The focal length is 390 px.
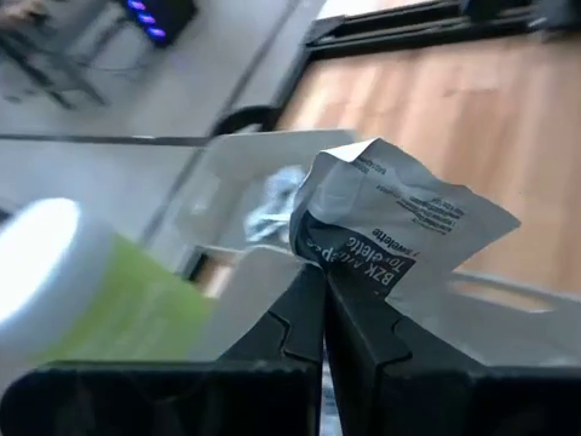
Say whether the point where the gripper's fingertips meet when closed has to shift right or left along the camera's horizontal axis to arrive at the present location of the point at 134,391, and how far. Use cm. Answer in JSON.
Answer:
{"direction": "left", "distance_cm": 2.4}

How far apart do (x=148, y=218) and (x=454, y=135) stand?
1.88 meters

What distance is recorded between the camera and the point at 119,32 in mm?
3667

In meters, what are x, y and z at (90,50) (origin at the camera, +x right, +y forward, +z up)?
(-1.764, 3.427, 1.476)

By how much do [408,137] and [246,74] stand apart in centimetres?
220.4

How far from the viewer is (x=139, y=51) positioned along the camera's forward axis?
3482 mm

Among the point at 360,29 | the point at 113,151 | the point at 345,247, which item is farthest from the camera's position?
the point at 113,151

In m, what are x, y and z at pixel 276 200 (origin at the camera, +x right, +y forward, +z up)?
(-0.016, 0.457, 0.020)

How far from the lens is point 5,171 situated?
3.32 m

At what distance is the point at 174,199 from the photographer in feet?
6.71

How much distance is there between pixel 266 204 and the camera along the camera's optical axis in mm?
465

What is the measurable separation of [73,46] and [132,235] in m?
2.25

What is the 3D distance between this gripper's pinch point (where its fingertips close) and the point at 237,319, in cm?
26.7

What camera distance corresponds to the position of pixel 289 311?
0.08m

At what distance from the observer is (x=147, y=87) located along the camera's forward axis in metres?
3.02

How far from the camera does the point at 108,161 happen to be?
2.62 metres

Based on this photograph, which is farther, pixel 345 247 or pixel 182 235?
pixel 182 235

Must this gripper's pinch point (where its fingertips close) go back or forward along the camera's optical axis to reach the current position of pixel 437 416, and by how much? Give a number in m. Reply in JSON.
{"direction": "back", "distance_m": 0.066}

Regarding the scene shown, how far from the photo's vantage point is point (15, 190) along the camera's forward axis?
3.02 m

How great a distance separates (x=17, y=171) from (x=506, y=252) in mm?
3796

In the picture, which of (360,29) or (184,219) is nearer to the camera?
(184,219)

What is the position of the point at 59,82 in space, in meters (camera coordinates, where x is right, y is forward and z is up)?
(-2.014, 3.396, 1.179)

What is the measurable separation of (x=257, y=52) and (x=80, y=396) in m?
2.76

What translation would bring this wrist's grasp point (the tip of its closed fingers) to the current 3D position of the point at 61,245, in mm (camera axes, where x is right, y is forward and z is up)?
(-153, 134, 3)

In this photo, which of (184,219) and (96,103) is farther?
(96,103)

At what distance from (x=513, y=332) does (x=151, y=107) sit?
9.544ft

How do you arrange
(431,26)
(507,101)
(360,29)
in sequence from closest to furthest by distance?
(507,101) → (431,26) → (360,29)
